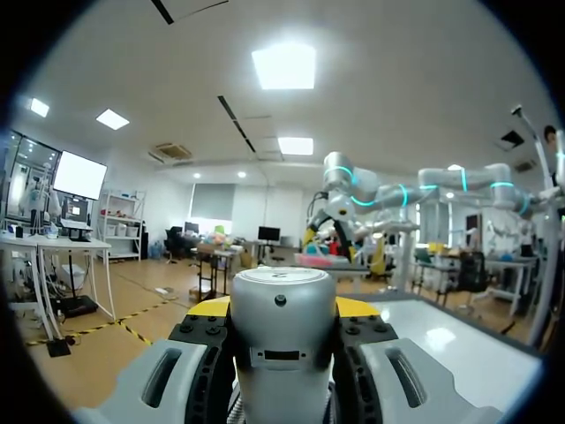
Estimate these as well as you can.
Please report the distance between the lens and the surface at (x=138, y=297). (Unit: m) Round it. 1.7 m.
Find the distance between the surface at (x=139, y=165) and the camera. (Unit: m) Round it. 3.6 m.
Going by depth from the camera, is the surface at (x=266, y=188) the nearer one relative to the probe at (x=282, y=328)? No.
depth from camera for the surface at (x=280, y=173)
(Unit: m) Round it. 4.5 m.
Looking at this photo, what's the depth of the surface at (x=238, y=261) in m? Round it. 3.5 m.
